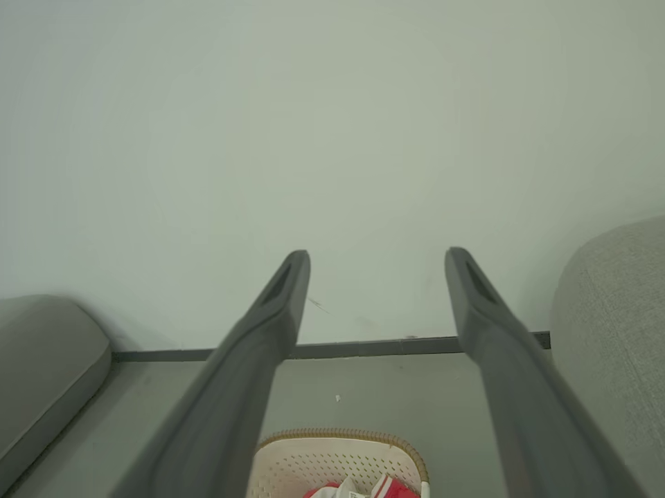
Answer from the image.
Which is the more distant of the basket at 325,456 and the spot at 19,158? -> The spot at 19,158
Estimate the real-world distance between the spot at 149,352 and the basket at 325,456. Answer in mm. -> Approximately 794 millimetres
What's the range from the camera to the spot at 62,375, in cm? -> Approximately 92.1 centimetres
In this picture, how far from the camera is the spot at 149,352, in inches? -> Approximately 43.1 inches
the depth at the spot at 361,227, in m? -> Approximately 0.601 metres
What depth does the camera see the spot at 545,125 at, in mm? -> Approximately 416 millimetres
